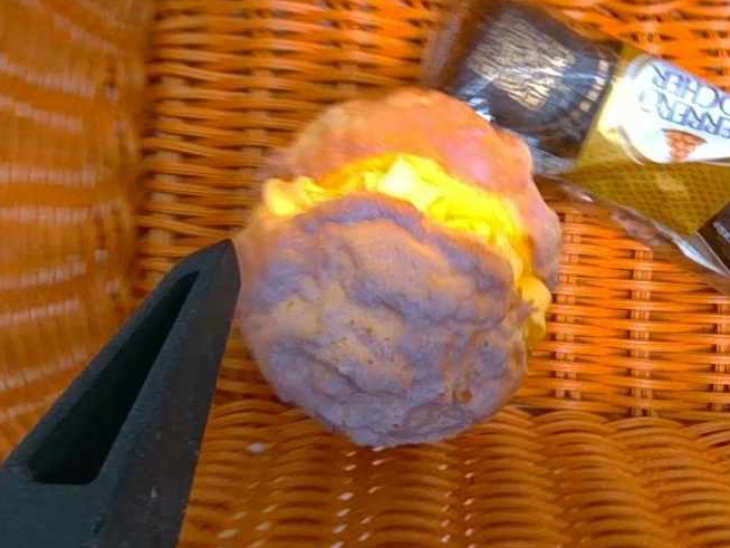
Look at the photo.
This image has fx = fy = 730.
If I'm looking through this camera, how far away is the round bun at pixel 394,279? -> Approx. 5.9 inches
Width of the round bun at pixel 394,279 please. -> Approx. 2.8 inches
